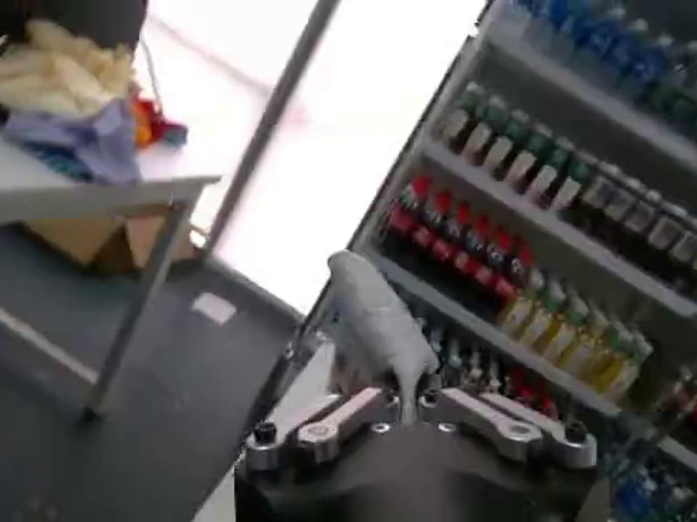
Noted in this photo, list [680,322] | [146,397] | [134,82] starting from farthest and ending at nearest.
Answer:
[146,397]
[680,322]
[134,82]

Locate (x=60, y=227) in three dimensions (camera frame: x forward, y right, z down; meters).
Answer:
(1.759, -1.042, -0.120)

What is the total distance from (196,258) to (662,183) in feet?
6.302

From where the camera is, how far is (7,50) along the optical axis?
32.66 inches

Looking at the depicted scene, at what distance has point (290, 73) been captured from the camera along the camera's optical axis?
196.7 cm

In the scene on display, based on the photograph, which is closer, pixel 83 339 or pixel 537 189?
pixel 537 189

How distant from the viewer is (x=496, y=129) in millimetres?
1296

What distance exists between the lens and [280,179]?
6.847 feet

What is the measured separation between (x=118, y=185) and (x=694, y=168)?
1.361m

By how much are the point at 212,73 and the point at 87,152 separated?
1.526m

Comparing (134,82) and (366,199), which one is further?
(366,199)

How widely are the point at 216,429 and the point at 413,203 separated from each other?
3.061 feet

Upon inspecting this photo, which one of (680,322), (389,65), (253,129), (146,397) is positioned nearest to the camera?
(680,322)

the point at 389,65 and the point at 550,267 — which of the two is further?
the point at 389,65

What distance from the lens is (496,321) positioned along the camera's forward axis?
1.371 metres

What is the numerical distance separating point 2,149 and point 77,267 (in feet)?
4.263

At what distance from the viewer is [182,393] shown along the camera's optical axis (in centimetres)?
155.5

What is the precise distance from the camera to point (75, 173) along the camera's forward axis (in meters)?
0.701

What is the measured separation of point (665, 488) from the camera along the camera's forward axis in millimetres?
1349

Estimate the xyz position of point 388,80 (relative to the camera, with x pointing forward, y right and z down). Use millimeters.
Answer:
(1897, 164, -732)

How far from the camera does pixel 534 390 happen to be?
1.422 m

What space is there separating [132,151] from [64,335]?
0.980m

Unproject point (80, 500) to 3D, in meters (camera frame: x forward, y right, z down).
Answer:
(1.117, -0.623, 0.558)
